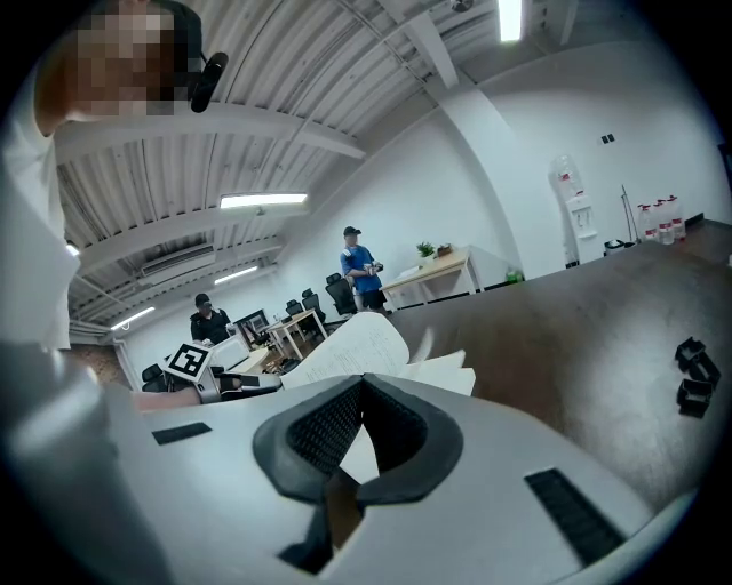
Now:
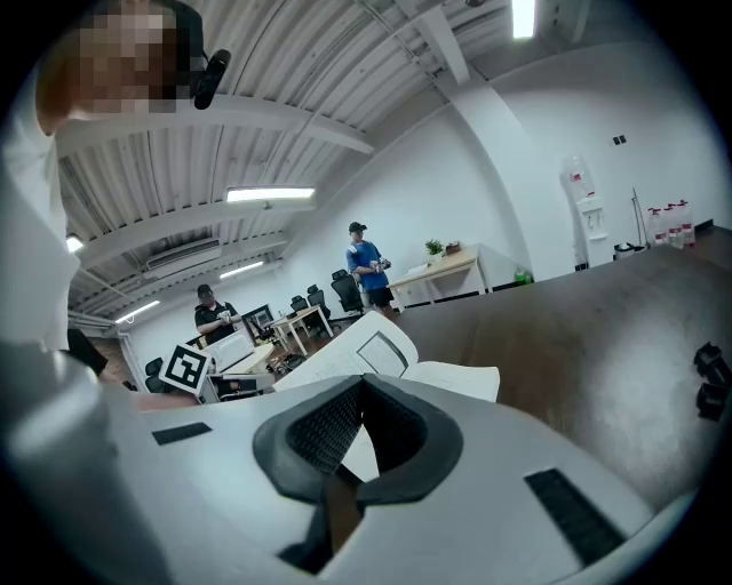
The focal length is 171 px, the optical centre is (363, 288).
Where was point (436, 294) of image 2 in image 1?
[429, 295]
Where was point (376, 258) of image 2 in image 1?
[370, 261]
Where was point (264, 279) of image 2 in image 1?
[259, 284]
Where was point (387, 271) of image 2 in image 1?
[380, 274]
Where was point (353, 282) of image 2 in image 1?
[348, 285]
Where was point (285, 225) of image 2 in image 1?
[279, 230]
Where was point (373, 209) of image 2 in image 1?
[366, 213]
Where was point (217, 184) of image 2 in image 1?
[211, 191]
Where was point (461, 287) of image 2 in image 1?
[453, 288]
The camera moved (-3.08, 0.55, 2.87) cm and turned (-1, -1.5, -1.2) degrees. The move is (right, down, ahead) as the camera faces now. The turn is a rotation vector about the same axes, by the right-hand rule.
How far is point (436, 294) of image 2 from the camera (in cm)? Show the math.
In image 1: (429, 295)
Lens distortion: small
Corrected for the turn = (429, 295) rotated by (1, 1.5, 1.2) degrees = (434, 294)
Disparity in x = 434 - 436 = -2 px, too small to triangulate
Estimated depth ≈ 268.1 cm
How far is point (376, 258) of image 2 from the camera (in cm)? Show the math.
In image 1: (370, 261)
Lens distortion: small
Corrected for the turn = (370, 261) rotated by (1, 1.5, 1.2) degrees = (375, 258)
Disparity in x = 375 - 376 = -1 px, too small to triangulate
Estimated depth ≈ 233.2 cm
